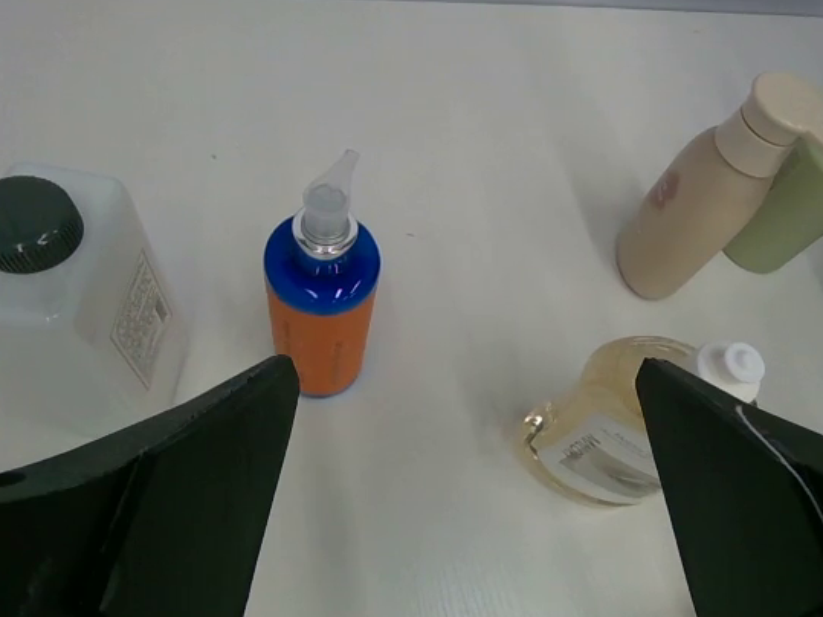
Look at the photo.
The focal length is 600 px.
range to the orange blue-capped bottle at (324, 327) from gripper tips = 6.2 inches.
